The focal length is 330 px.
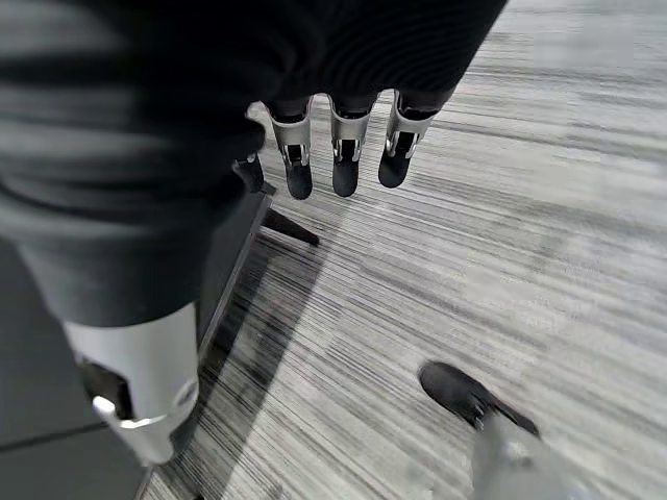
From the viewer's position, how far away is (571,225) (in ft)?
1.739

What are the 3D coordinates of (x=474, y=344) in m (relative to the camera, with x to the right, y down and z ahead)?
(0.263, 0.131, 0.555)

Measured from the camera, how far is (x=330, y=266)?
0.710m

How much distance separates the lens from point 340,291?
0.686 m

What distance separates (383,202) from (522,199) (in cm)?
24.7

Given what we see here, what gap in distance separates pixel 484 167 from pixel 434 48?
24.33 inches

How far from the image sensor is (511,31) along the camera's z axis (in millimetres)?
646

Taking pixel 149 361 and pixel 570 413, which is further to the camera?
pixel 570 413

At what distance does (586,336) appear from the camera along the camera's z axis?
19.40 inches

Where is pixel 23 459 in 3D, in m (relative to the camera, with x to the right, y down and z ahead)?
(-0.285, 0.187, 0.313)

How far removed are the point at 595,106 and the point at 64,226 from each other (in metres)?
0.759

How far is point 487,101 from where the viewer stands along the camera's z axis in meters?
0.637

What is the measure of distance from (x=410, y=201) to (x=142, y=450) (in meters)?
0.645

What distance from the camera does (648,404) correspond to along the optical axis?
1.466ft

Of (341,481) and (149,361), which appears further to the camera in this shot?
(341,481)

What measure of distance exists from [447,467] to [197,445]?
0.552 m

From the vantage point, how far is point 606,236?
0.507 m

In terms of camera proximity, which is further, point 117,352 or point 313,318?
point 313,318

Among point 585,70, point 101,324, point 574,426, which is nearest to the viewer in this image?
point 101,324

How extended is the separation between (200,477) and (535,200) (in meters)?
0.885

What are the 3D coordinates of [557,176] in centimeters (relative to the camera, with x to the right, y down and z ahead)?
(40.2, -15.2, 55.6)

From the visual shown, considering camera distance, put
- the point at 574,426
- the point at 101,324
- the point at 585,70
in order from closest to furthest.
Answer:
the point at 101,324 < the point at 574,426 < the point at 585,70

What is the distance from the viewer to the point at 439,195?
2.089ft
